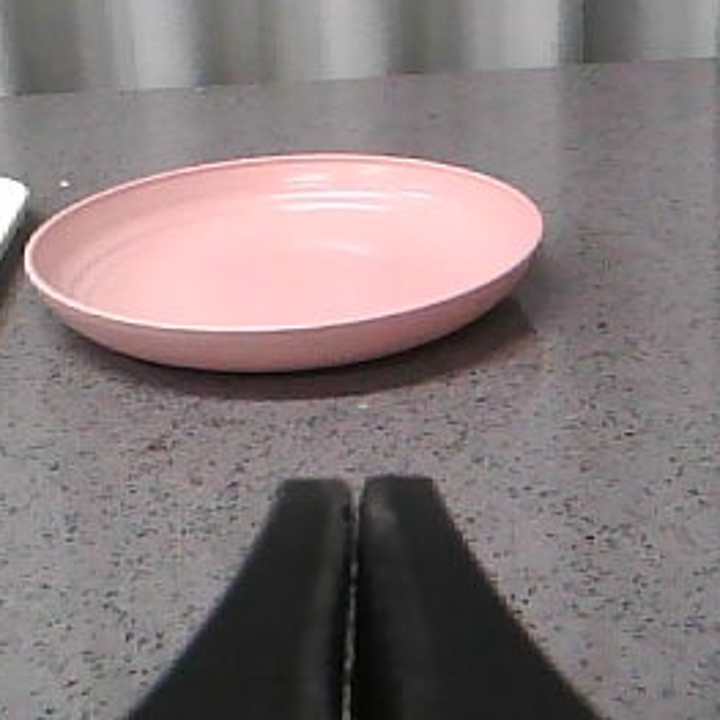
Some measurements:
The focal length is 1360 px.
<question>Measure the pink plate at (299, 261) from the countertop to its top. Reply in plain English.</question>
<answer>The pink plate at (299, 261) rises 29 mm from the countertop.</answer>
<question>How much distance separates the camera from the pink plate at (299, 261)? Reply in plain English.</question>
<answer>The image puts the pink plate at (299, 261) at a depth of 542 mm.</answer>
